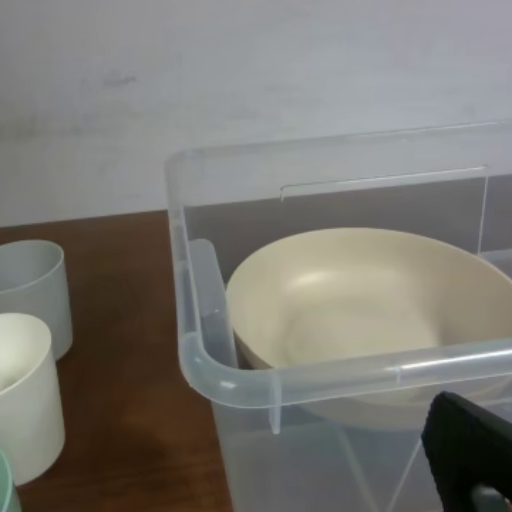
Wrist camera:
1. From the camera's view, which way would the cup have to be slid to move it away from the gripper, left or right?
left
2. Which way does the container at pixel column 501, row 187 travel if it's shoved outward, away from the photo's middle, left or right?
right
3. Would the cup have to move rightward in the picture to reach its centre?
yes
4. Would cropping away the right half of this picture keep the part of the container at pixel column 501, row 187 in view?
no
